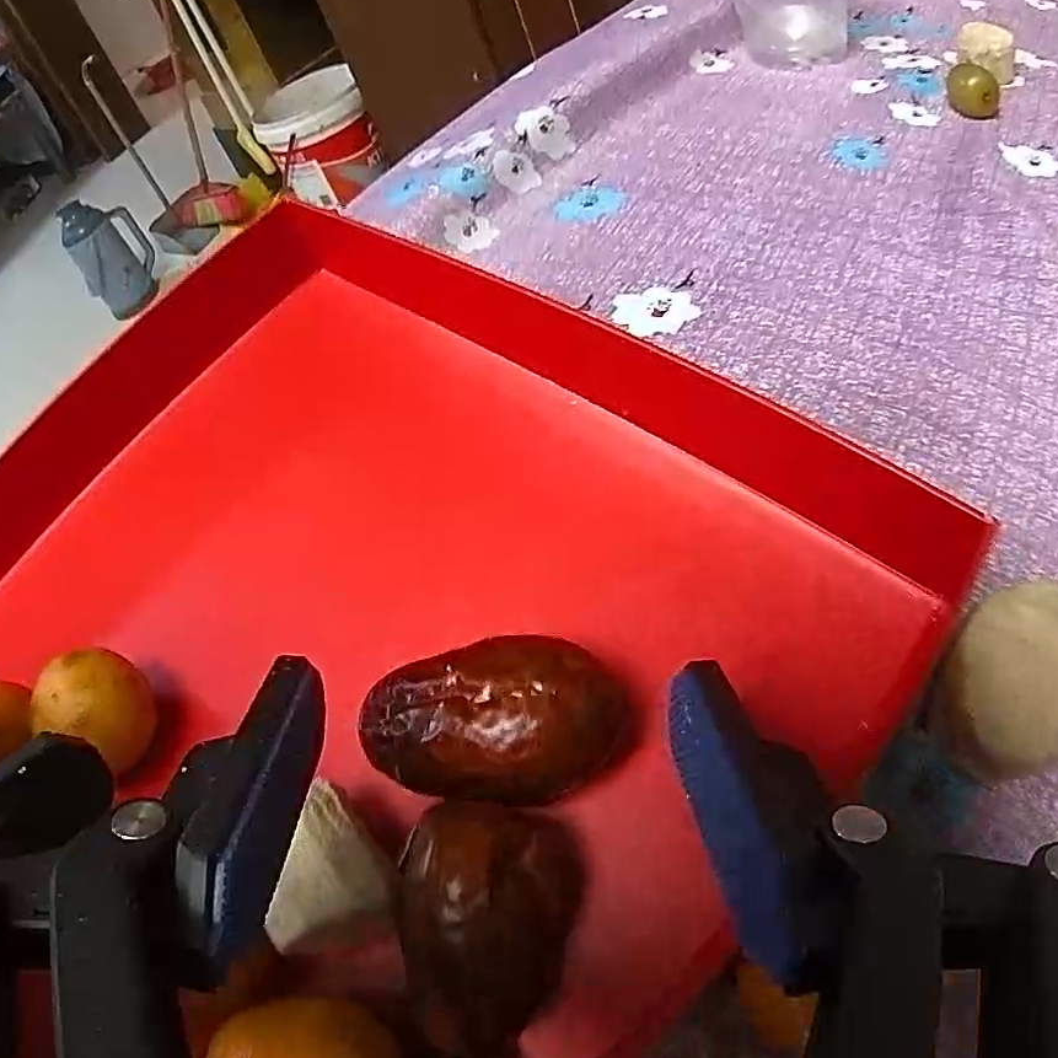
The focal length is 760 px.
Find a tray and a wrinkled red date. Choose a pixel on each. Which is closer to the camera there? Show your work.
Tray: pixel (356, 452), depth ≈ 21.0 cm
Wrinkled red date: pixel (514, 718), depth ≈ 13.0 cm
Depths: 13.0 < 21.0
Answer: wrinkled red date
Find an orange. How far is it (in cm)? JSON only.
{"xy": [90, 696], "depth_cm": 15.5}
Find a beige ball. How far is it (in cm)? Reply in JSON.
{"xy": [1026, 673], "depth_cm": 10.3}
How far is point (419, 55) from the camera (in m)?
1.372
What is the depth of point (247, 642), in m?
0.183
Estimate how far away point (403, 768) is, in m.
0.137
